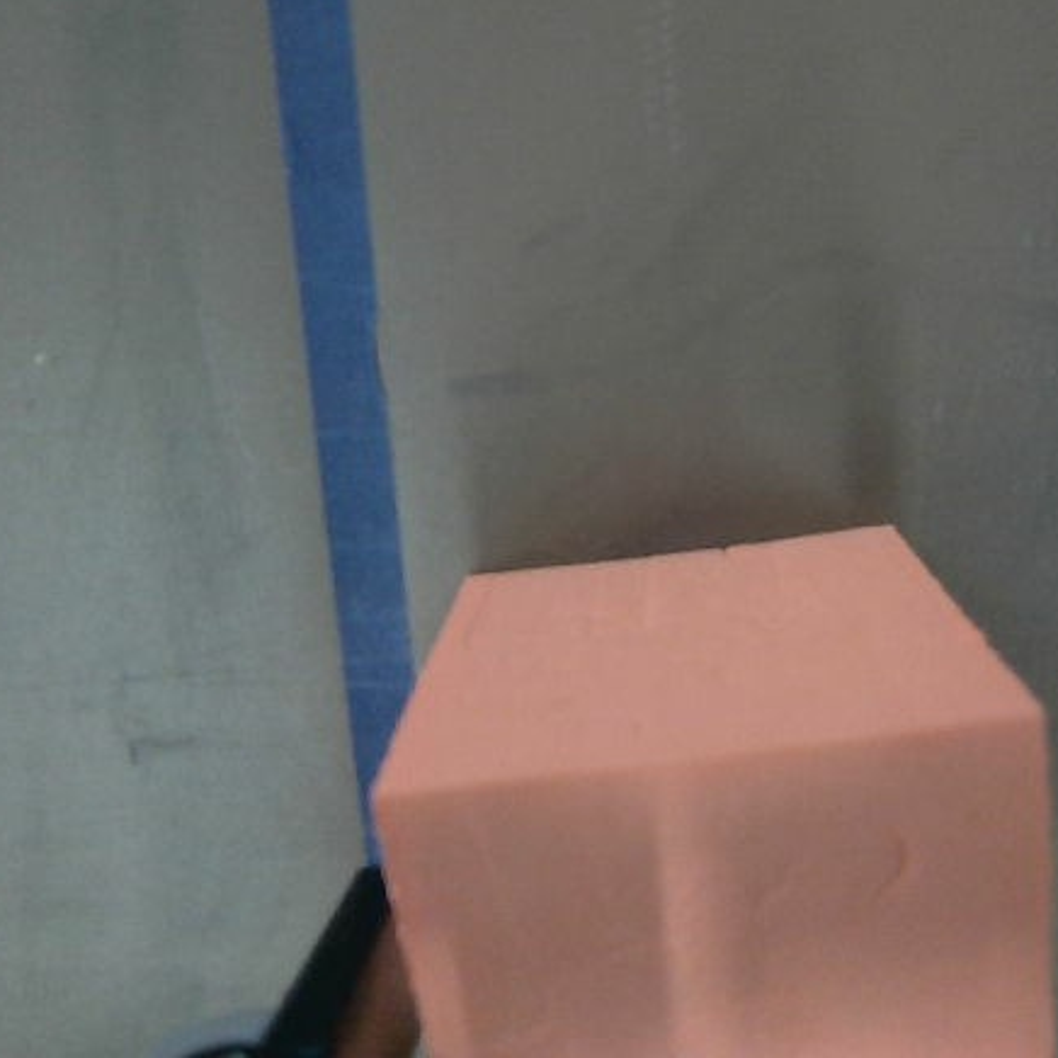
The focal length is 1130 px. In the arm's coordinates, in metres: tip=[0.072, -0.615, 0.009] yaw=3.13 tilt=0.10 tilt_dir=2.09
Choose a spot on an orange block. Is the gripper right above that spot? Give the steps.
Orange block: at (712, 804)
Where the gripper would land: (748, 848)
Error right in the picture ~ -0.009 m
Error up in the picture ~ 0.039 m
Picture right, in the arm's axes = (cos(yaw), sin(yaw)) = (cos(3.13), sin(3.13)) = (-1.000, 0.012)
Picture up, in the arm's axes = (-sin(yaw), cos(yaw)) = (-0.012, -1.000)
Move = error right * picture right + error up * picture up = -0.009 * (-1.000, 0.012) + 0.039 * (-0.012, -1.000) = (0.009, -0.039) m
Goal = tip + move = (0.072, -0.615) + (0.009, -0.039) = (0.081, -0.654) m
Distance to move = sqrt(0.009**2 + (-0.039)**2) = 0.040 m
Lined up (within 0.02 m)? 0.040 >= 0.02, so no
